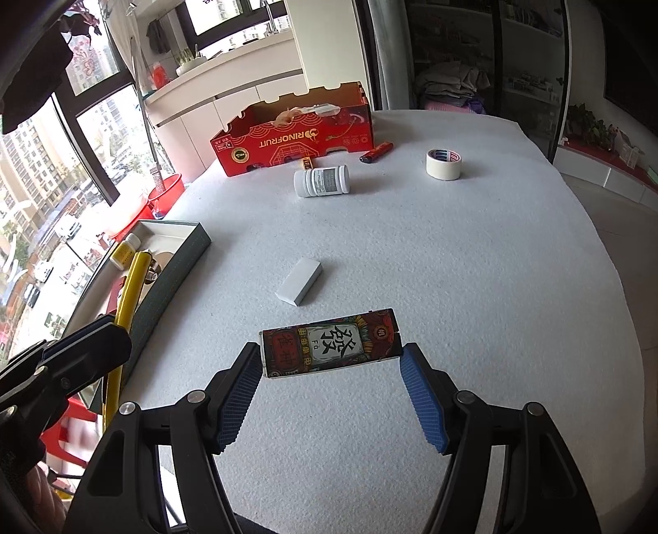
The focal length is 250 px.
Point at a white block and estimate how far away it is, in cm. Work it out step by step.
Location: (298, 280)
Edge pixels: (284, 302), (313, 259)
Apparent span = √((313 − 284)² + (302 − 259)²) = 52 px
Actual span ≈ 5.2 cm
Depth = focal length × actual span ÷ apparent span = 250 × 5.2 ÷ 52 = 25.0 cm
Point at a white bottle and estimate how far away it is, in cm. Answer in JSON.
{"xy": [322, 181], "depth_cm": 30.8}
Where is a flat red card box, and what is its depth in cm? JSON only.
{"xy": [330, 344], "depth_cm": 11.4}
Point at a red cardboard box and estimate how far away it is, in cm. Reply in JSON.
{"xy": [296, 139], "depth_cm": 38.7}
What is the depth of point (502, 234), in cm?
24.2
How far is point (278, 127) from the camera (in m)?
0.365
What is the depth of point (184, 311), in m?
0.262
